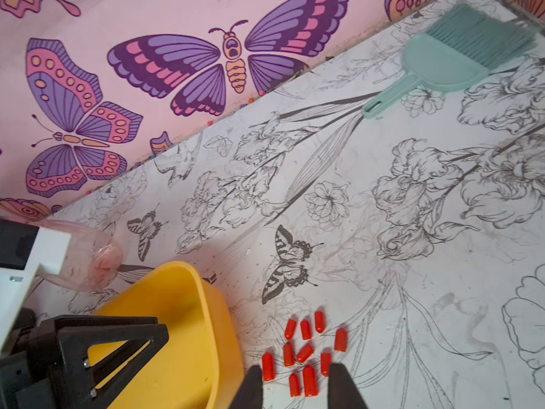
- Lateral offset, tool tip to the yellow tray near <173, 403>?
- Left 0.135 m.
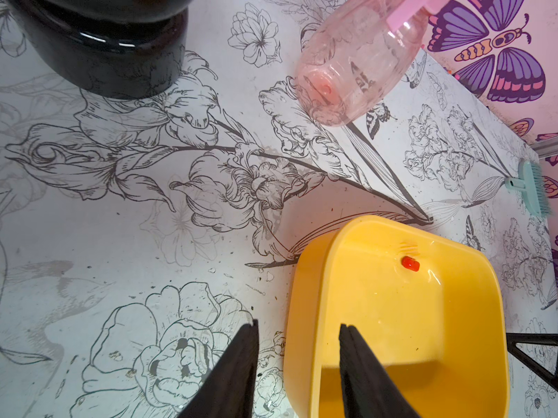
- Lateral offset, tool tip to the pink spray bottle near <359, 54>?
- Right 0.047 m.
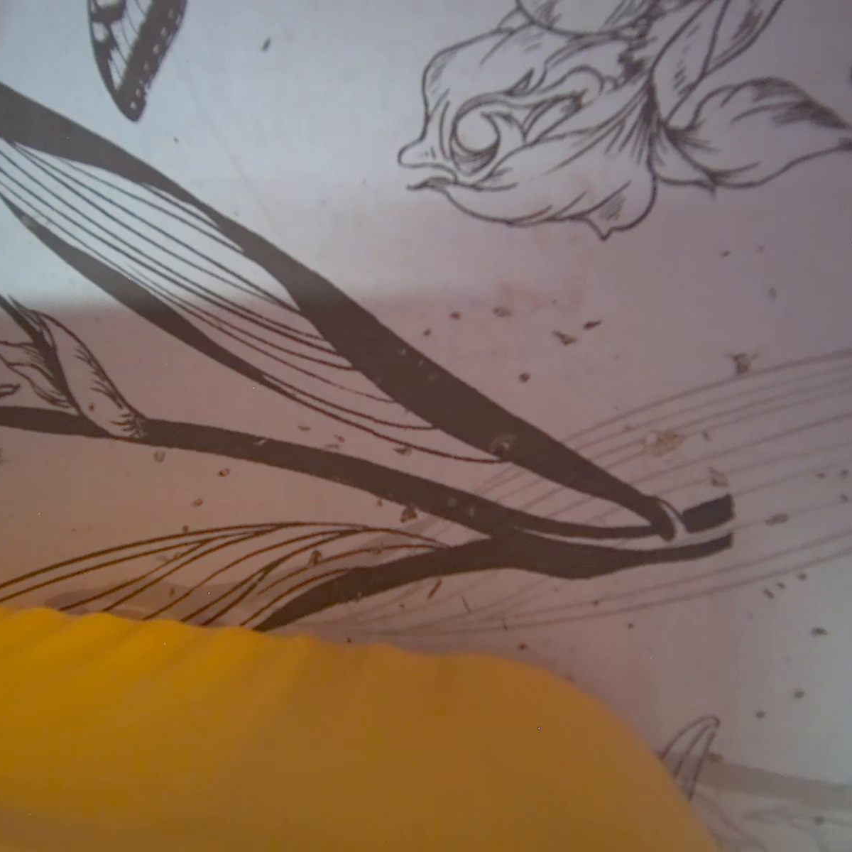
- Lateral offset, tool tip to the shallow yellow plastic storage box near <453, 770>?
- Right 0.010 m.
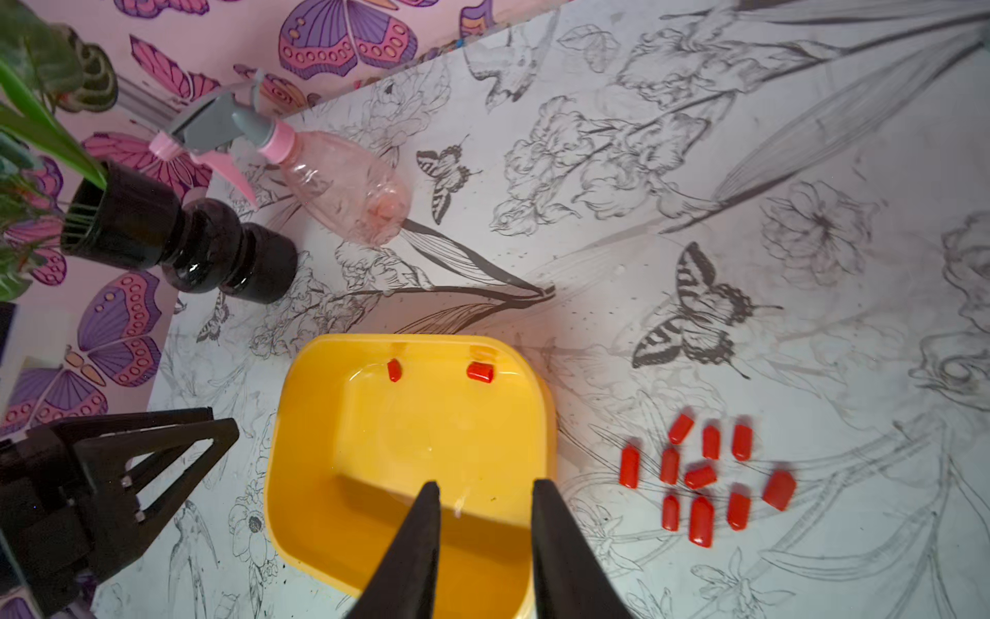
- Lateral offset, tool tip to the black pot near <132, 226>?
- Left 0.325 m.
